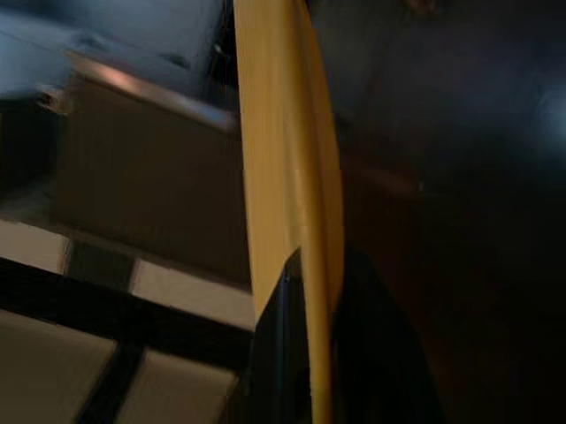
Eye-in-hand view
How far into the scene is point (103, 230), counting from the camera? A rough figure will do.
973 millimeters
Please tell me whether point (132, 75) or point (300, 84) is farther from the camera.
point (132, 75)
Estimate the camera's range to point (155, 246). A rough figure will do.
1005 millimeters
